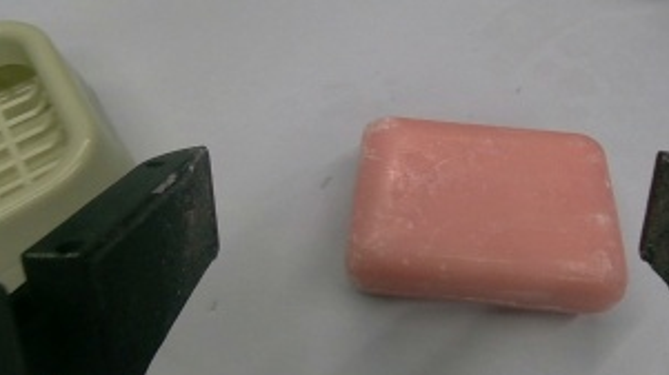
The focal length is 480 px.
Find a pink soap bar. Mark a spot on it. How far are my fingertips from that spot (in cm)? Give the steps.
Where the fingertips would meet: pixel (421, 174), depth ≈ 11.4 cm
Pink soap bar: pixel (485, 225), depth ≈ 13.2 cm
Ahead = object depth - fingertip depth = 13.2 - 11.4 = 1.8 cm
Right of the fingertips ≈ 1.9 cm
Down from the fingertips ≈ 1.5 cm
Straight-line distance = √(ahead² + right² + down²) = √(1.8² + 1.9² + 1.5²) = 3.0 cm
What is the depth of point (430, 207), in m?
0.135
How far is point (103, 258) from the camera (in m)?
0.062
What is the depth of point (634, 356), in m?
0.140
